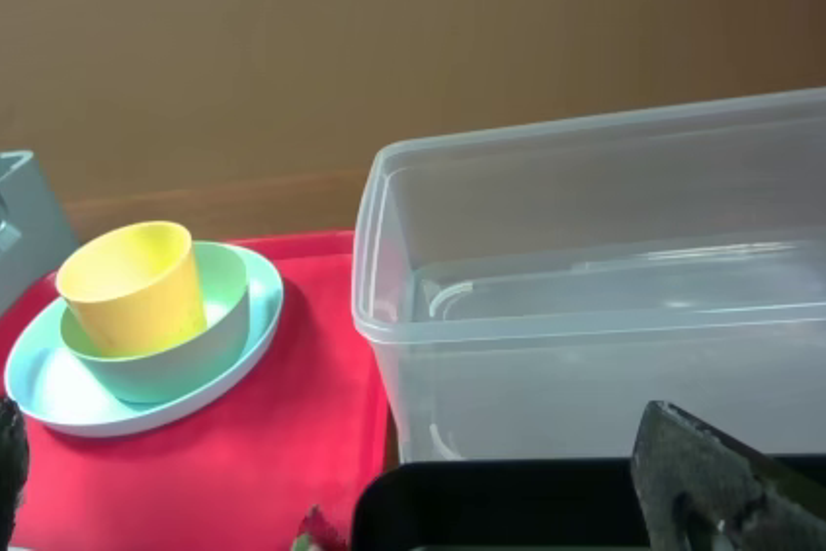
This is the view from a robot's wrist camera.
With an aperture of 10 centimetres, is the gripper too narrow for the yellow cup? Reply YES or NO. NO
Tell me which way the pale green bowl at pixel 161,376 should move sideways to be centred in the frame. right
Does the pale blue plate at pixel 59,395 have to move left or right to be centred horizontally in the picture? right
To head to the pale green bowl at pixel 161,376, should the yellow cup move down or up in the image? down
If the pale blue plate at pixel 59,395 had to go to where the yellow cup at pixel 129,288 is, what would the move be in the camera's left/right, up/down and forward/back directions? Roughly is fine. right: 6 centimetres, then up: 7 centimetres, then back: 4 centimetres
